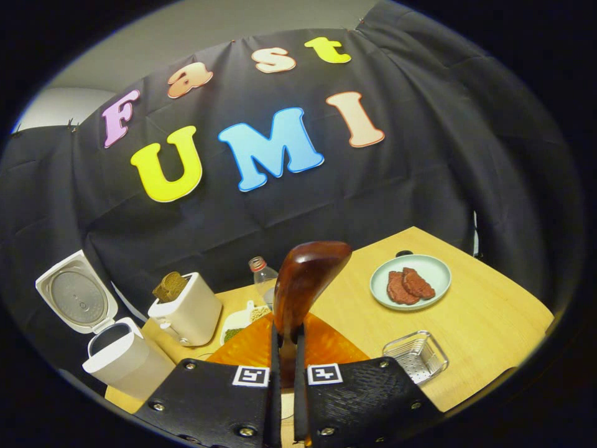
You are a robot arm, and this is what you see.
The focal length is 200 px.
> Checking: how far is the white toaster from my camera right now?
408mm.
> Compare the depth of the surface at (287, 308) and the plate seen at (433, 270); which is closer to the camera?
The surface at (287, 308).
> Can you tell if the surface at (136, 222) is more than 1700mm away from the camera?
No.
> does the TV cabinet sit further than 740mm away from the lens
Not in frame.
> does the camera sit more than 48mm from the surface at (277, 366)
Yes.
